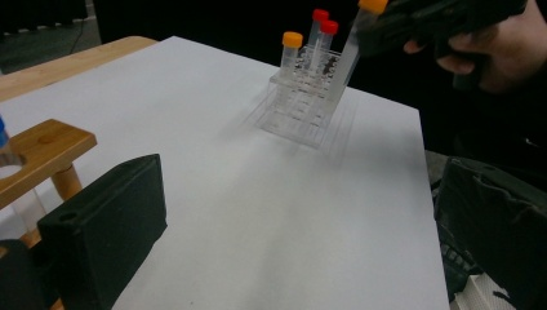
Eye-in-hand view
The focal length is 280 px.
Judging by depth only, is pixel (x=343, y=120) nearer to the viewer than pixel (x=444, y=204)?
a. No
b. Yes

a. No

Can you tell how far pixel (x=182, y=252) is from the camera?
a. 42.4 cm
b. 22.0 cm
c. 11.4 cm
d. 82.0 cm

b. 22.0 cm

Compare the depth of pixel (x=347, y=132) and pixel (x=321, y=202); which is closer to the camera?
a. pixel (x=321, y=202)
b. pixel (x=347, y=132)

a. pixel (x=321, y=202)

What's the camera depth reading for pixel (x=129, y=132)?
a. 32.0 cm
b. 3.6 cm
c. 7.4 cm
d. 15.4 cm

a. 32.0 cm

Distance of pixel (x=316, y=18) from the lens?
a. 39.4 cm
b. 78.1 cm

a. 39.4 cm

